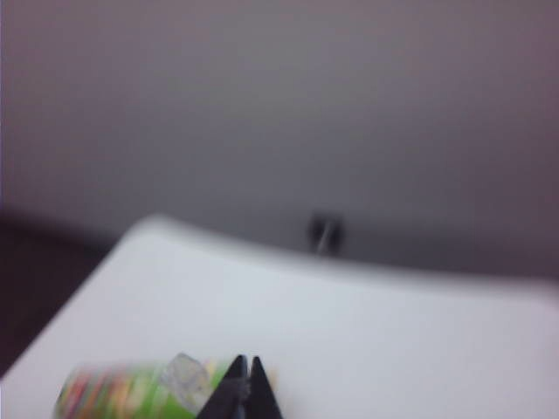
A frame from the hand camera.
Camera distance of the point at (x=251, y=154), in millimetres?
I'd estimate 1000 millimetres.
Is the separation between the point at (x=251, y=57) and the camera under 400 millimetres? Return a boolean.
False
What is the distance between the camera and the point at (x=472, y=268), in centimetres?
Somewhere near 95.6 centimetres.
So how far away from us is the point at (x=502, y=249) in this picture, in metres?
Depth: 0.876 metres.
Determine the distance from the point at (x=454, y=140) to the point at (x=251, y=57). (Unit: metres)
0.423 metres
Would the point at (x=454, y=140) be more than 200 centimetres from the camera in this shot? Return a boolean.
False
